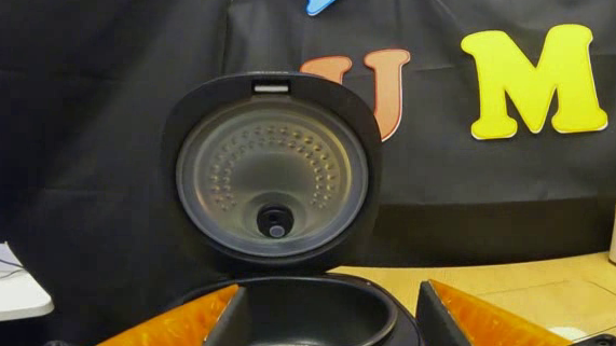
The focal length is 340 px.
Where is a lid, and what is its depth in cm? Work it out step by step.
Pixel: (269, 139)
Opposite edges: (165, 175), (379, 170)
Size in the image = √((379 - 165)² + (175 - 170)²) = 214 px
True size ≈ 20.5 cm
Distance = focal length · true size / size in the image = 340 · 20.5 / 214 = 32.6 cm
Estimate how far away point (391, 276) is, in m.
0.71
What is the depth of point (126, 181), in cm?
74.3
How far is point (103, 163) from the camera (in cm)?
69.5
